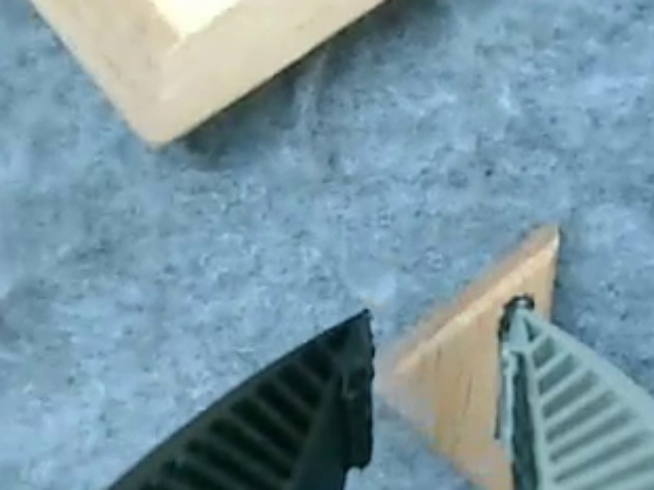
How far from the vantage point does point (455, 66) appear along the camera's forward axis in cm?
12.6

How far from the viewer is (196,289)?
14.1cm

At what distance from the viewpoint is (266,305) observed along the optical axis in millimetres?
142

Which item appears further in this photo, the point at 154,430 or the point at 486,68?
the point at 154,430

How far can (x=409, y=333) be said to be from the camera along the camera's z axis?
14.1 cm

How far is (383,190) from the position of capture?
0.438 ft

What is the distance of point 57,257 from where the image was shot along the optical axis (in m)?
0.141

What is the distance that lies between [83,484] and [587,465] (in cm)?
8.8

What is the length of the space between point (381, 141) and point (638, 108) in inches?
1.39

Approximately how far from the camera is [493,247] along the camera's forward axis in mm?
135

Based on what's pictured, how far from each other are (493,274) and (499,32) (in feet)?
0.111

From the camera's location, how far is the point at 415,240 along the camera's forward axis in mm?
136

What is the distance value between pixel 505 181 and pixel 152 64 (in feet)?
0.164

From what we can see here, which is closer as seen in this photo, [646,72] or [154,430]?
[646,72]

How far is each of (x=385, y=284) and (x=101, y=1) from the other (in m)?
0.055

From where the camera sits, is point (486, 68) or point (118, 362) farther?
point (118, 362)

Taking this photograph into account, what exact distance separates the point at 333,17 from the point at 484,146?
28 mm

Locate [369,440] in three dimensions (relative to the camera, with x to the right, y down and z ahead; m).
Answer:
(0.006, 0.026, 0.126)

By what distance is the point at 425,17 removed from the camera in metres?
0.124

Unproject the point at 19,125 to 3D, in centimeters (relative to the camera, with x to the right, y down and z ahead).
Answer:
(-4.2, -1.6, 13.4)

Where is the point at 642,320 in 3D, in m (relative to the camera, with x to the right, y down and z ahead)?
(0.047, 0.011, 0.138)
